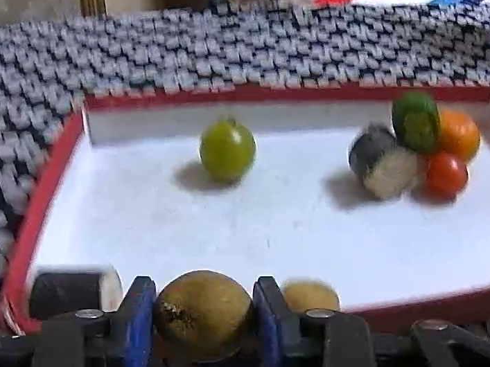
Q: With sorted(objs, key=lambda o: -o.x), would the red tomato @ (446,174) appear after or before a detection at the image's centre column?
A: before
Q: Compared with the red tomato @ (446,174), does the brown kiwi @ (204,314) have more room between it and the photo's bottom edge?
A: no
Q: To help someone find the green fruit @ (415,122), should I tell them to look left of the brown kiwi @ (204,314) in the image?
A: no
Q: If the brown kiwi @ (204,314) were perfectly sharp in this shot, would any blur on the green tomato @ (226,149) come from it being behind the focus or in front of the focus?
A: behind the focus
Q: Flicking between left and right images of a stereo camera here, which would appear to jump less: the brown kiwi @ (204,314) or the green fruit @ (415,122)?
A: the green fruit
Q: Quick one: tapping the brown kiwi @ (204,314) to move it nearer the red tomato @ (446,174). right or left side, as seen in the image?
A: left
